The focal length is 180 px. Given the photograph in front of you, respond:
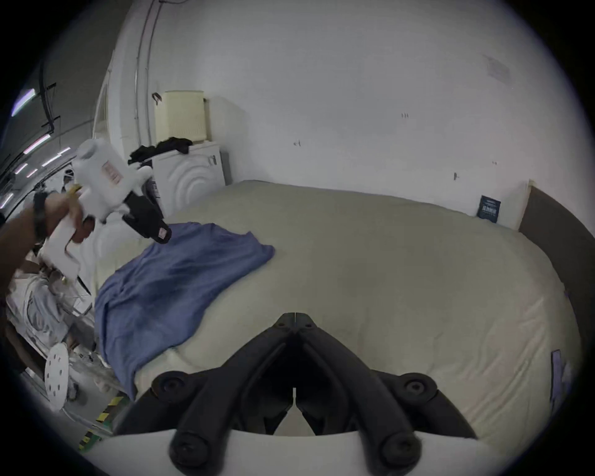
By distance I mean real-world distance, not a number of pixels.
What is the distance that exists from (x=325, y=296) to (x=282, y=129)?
3.541 ft

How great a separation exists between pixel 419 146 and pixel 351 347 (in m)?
0.994

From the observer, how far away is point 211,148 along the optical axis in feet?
3.503

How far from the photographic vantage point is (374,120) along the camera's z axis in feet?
2.479

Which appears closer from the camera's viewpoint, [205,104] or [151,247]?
[151,247]

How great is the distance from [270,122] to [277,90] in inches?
9.27

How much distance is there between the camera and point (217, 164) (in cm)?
115.6

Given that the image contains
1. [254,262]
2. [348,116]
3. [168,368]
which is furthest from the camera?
[348,116]

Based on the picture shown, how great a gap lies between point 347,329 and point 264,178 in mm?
1208

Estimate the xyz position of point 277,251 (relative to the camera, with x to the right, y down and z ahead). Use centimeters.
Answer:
(-5.3, 3.5, 46.8)

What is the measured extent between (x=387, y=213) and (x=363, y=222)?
159 mm

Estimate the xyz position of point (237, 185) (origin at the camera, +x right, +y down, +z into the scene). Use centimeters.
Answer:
(-40.6, -35.7, 111.5)

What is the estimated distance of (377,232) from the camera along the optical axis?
533mm

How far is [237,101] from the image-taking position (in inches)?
39.80

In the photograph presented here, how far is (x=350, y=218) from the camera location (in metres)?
0.627

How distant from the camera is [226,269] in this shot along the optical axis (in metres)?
0.403

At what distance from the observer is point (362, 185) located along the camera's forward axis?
965mm

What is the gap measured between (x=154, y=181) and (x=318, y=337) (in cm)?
113.4

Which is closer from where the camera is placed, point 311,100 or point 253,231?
point 253,231

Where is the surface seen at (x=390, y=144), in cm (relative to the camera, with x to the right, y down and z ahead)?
(50.6, -51.1, 78.1)

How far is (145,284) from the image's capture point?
0.339 metres

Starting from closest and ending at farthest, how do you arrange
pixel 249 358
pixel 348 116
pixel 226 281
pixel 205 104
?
pixel 249 358 → pixel 226 281 → pixel 348 116 → pixel 205 104

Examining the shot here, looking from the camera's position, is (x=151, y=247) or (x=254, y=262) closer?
(x=254, y=262)
